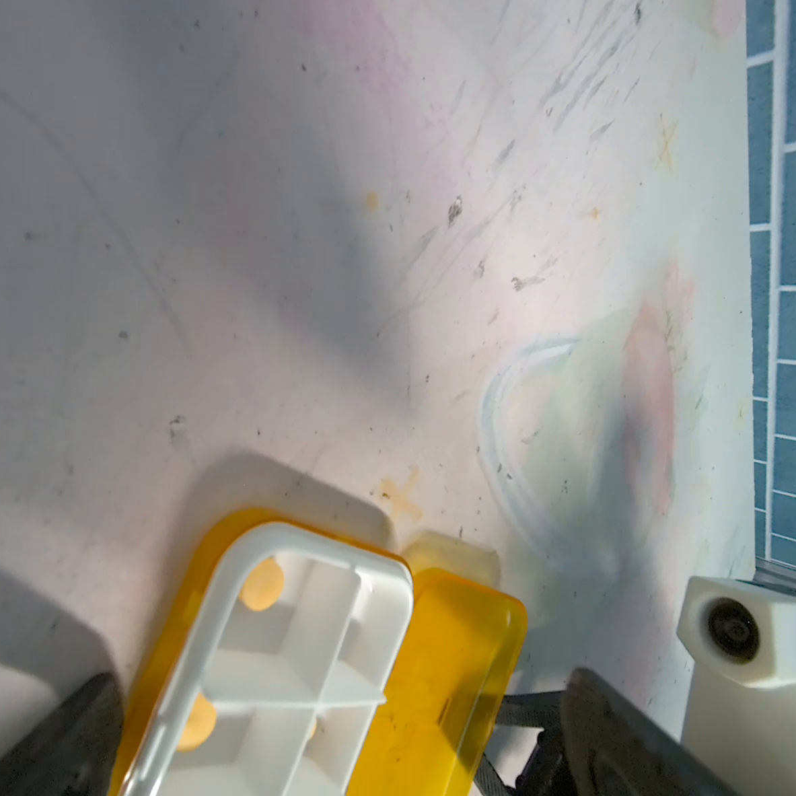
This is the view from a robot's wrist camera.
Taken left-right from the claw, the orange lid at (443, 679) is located 3cm right.
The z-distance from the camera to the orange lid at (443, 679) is 14cm.
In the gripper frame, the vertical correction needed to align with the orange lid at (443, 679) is 5cm down.
